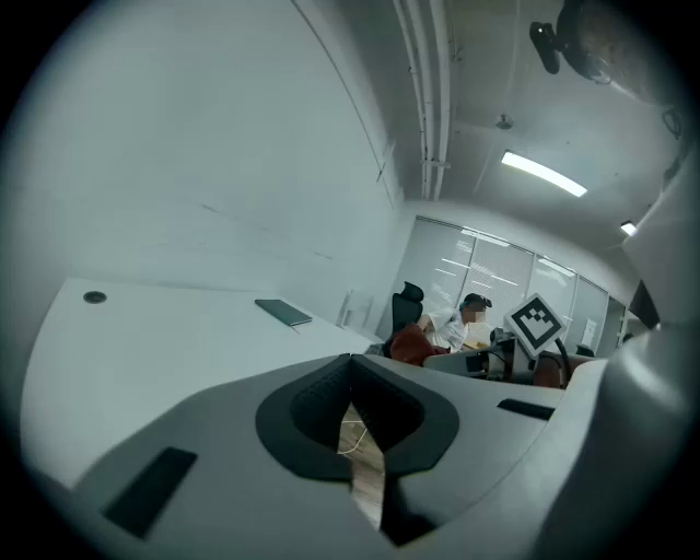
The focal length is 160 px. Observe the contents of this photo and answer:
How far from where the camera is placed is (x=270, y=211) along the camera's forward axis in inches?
29.75

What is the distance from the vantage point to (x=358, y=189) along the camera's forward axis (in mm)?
1439

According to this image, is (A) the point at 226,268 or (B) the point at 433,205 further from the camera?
(B) the point at 433,205

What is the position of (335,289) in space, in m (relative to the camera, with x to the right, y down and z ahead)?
(-0.158, 0.103, 1.646)

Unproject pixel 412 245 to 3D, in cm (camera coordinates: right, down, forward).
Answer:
(116.3, -63.2, 296.6)

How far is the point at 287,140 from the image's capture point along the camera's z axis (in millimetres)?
665

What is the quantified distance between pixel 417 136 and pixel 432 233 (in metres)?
1.694

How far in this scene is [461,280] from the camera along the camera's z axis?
8.574ft

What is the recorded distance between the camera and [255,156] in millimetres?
571

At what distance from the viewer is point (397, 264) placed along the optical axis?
298.5 cm

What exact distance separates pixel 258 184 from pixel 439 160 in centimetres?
232.9

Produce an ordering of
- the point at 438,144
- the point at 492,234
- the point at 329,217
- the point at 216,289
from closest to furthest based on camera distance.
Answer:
the point at 216,289 → the point at 329,217 → the point at 438,144 → the point at 492,234

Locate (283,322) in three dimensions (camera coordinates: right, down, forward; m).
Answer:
(-0.262, 0.168, 0.608)

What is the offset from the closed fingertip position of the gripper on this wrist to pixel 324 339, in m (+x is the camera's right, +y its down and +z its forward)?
(-0.110, 0.178, 0.495)

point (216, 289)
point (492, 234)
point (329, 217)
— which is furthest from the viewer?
point (492, 234)

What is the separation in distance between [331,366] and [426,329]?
5.399 feet

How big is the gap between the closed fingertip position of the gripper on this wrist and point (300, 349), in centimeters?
43.2

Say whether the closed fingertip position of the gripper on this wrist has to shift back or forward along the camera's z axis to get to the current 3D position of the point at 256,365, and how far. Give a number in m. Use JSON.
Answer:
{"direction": "forward", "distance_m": 0.219}

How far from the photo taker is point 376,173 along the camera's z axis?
5.408 feet

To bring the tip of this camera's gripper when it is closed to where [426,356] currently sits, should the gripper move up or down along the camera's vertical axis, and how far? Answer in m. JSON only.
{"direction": "down", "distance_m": 0.057}

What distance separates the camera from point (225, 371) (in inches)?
10.52

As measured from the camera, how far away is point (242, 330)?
1.436 feet

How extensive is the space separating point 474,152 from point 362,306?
2905 millimetres

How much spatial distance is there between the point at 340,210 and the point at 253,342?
3.869 feet

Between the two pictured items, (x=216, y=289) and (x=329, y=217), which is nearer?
(x=216, y=289)

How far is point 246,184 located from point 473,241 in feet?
10.827

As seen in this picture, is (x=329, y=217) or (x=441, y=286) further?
(x=441, y=286)
